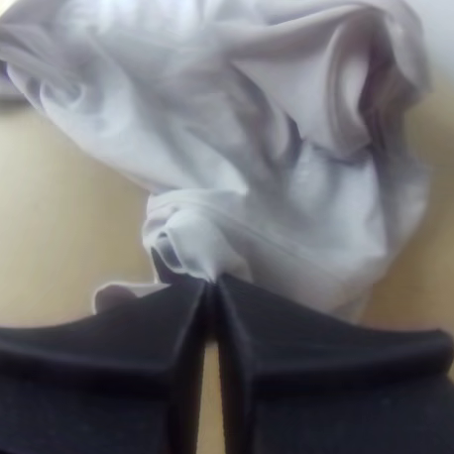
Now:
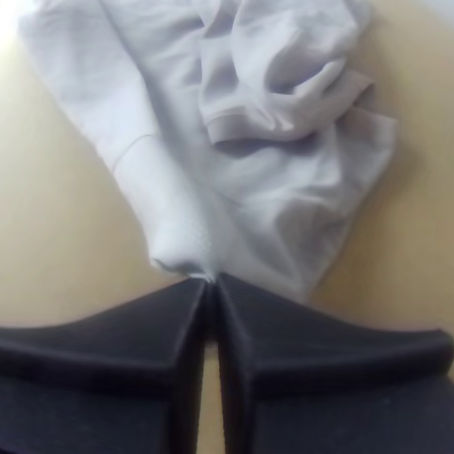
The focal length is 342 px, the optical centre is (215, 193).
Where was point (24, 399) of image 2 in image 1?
on the gripper
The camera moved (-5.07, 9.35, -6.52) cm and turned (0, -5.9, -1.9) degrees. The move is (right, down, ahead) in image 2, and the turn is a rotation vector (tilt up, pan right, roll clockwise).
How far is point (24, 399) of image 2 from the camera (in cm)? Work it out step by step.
Match in image 1: it moves with the camera, so can't triangulate
Depth: about 3.4 cm
